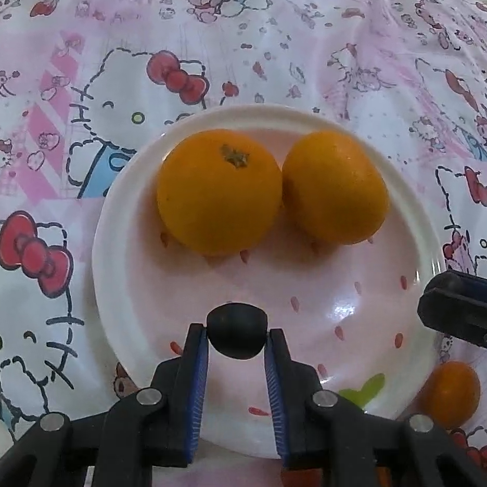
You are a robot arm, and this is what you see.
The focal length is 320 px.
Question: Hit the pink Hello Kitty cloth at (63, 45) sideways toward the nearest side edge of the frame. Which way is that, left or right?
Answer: Left.

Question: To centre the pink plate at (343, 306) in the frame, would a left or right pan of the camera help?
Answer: Right.

